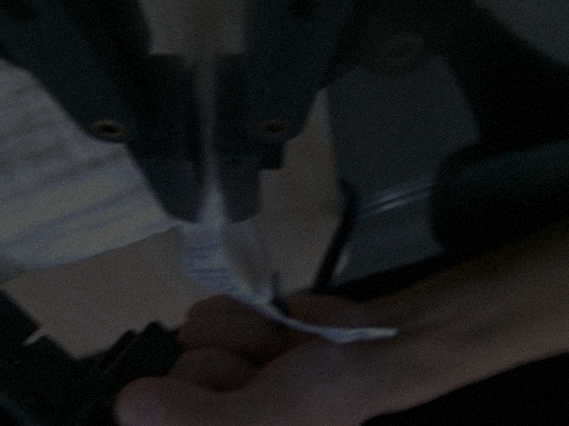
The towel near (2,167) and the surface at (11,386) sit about 7 cm from each other.
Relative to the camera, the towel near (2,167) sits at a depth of 11 cm.
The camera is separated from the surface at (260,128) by 7 cm.
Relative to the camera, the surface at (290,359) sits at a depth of 17 cm.
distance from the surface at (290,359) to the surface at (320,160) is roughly 14 cm
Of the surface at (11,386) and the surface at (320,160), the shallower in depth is the surface at (11,386).
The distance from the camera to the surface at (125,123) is 7 cm.
